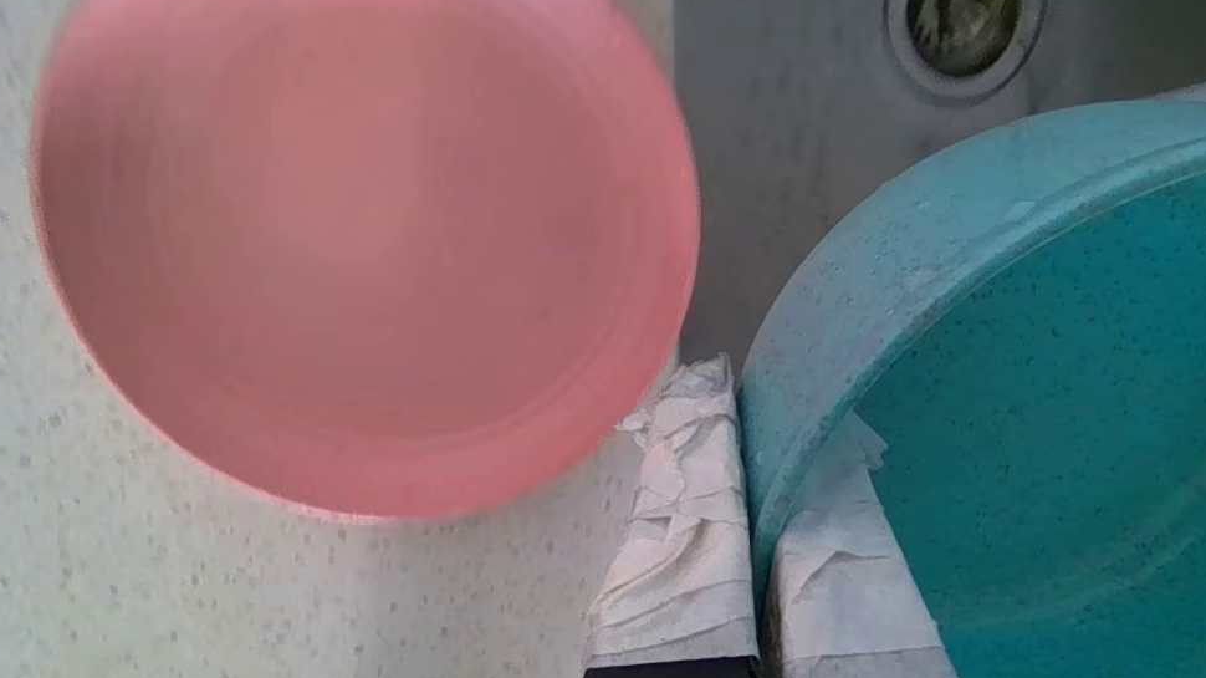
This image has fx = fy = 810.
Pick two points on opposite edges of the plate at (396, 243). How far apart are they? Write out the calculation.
Actual size ≈ 20.1 cm
Edge pixels: (41, 243), (699, 243)
Size in the image = 699 - 41 = 658 px
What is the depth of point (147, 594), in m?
0.300
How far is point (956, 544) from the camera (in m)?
0.178
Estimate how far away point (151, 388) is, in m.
0.259
